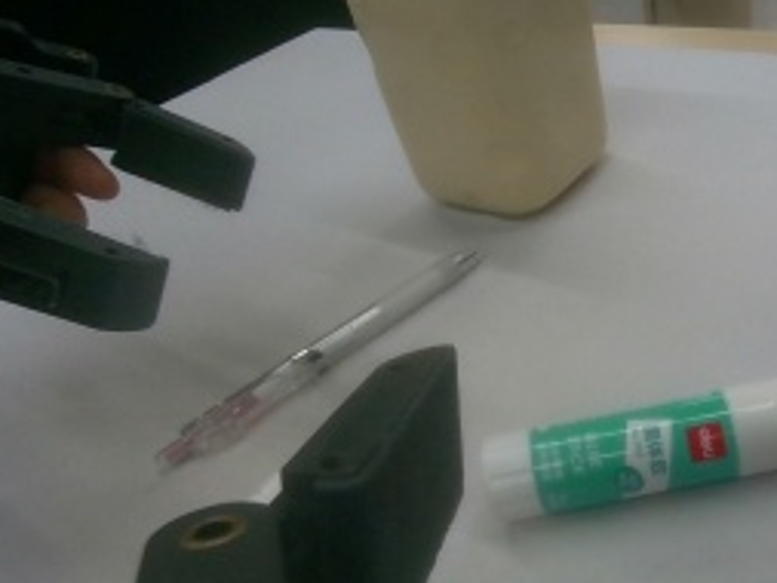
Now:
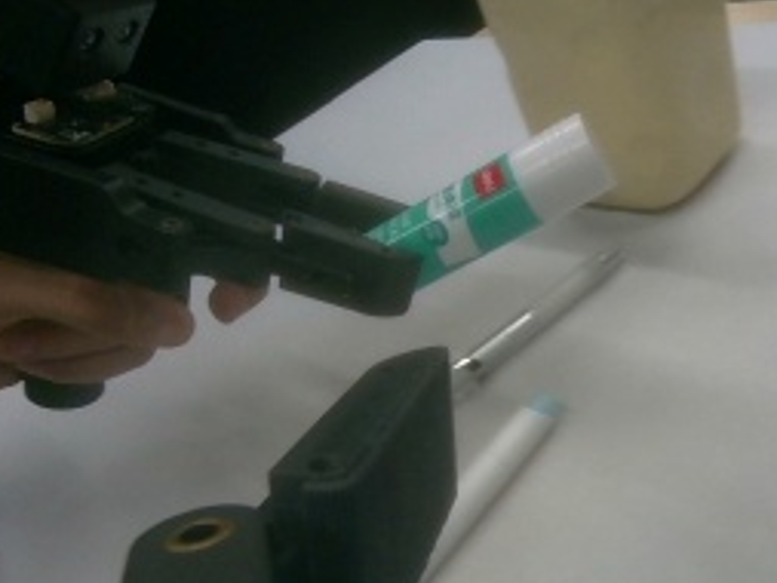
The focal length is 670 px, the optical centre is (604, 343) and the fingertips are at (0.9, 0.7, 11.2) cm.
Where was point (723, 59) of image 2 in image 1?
[589, 77]
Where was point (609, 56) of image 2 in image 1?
[474, 63]
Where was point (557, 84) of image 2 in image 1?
[422, 85]
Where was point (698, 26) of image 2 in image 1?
[564, 42]
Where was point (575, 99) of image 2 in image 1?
[441, 101]
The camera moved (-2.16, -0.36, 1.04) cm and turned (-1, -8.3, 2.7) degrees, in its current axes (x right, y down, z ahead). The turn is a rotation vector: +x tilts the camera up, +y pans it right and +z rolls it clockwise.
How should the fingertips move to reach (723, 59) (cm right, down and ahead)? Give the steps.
Match in image 1: (589, 77)
Lens distortion: small
Corrected for the turn = (589, 77) rotated by (1, 8.3, -2.7) degrees = (674, 60)
Parallax in x = 674 - 723 = -49 px
Pixels from centre = 674 - 604 = 70 px
Depth = (focal length * move right - pixels from centre * move ahead) / parallax = (670 * (-2.16) - 70 * 1.04) / (-49) = (-1447.2 - 72.8) / (-49) = -1520 / (-49) = 31.0 cm
Right of the camera = (x - centre x) * depth / focal length = (723 - 604) * 31.0 / 670 = 5.5 cm
Down from the camera = (y - centre y) * depth / focal length = (59 - 343) * 31.0 / 670 = -13.1 cm
From the fingertips = (right, down, depth) - fingertips = (5.5, -13.1, 31.0) - (0.9, 0.7, 11.2) = (4.6, -13.8, 19.8) cm
Between the fingers? no
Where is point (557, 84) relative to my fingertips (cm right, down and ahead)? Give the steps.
Match in image 1: (422, 85)
Lens distortion: small
Corrected for the turn = (422, 85) rotated by (1, 8.3, -2.7) degrees = (510, 86)
Parallax in x = 510 - 557 = -47 px
Pixels from centre = 510 - 604 = -94 px
Depth = (focal length * move right - pixels from centre * move ahead) / parallax = (670 * (-2.16) - (-94) * 1.04) / (-47) = (-1447.2 - (-97.76)) / (-47) = -1349.44 / (-47) = 28.7 cm
Right of the camera = (x - centre x) * depth / focal length = (557 - 604) * 28.7 / 670 = -2.0 cm
Down from the camera = (y - centre y) * depth / focal length = (84 - 343) * 28.7 / 670 = -11.1 cm
From the fingertips = (right, down, depth) - fingertips = (-2.0, -11.1, 28.7) - (0.9, 0.7, 11.2) = (-2.9, -11.8, 17.5) cm
Between the fingers? no
